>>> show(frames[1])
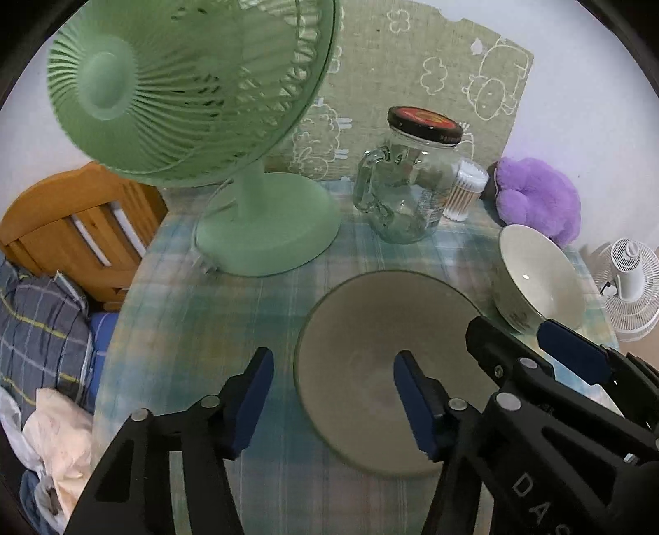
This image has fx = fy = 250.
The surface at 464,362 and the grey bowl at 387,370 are 5.4 cm apart.
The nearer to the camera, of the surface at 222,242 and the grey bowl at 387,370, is the grey bowl at 387,370.
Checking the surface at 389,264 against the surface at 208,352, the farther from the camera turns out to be the surface at 389,264.
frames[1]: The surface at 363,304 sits 15.9 cm from the camera.
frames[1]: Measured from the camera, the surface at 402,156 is 19.4 cm away.
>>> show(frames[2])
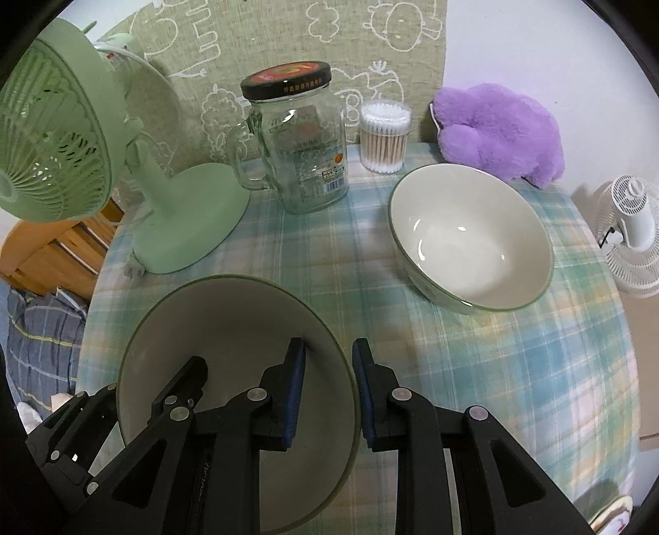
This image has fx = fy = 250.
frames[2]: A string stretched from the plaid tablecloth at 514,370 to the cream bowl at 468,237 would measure 11.8 cm.
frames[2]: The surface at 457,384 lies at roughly 15.9 cm from the camera.
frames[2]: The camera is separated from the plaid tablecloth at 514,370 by 15.5 cm.
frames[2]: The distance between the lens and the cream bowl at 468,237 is 18.9 cm.
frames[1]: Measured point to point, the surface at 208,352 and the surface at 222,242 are 11.4 cm apart.
